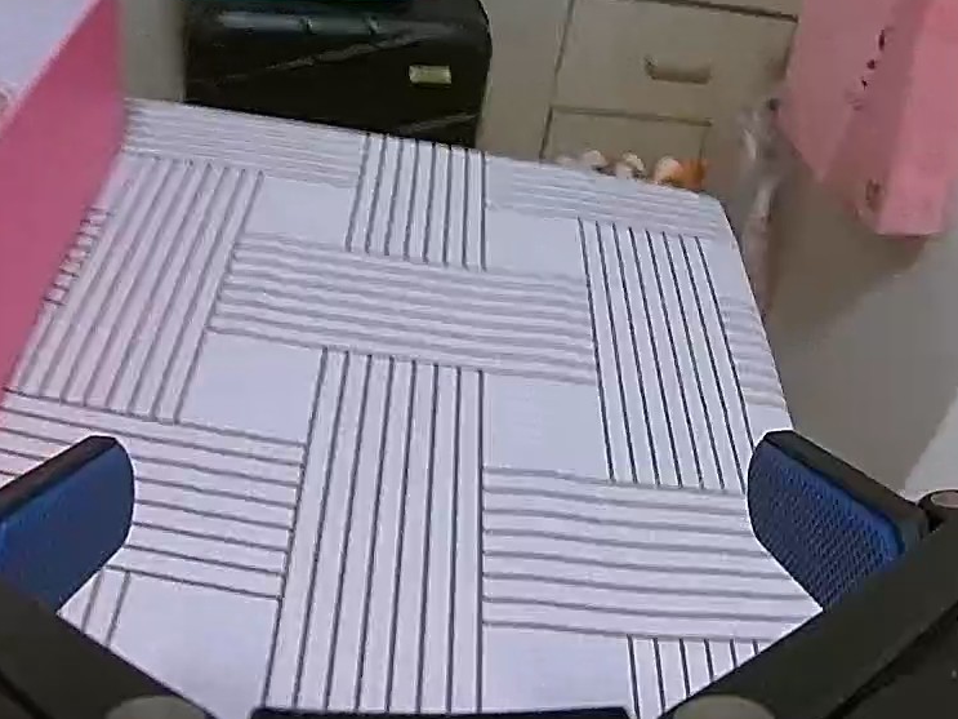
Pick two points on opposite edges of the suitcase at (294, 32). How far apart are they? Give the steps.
Physical size ≈ 33.9 cm
Edges: (185, 16), (489, 63)
Size in the image = √((489 − 185)² + (63 − 16)²) = 308 px
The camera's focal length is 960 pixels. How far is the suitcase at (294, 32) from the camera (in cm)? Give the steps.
Depth = focal length × physical size ÷ size in the image = 960 × 33.9 ÷ 308 = 105.7 cm
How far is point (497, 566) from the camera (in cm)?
33.3
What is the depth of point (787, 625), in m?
0.323
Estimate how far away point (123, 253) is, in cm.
44.8
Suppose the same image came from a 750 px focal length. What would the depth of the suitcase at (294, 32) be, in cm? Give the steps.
Depth = focal length × physical size ÷ size in the image = 750 × 33.9 ÷ 308 = 82.5 cm
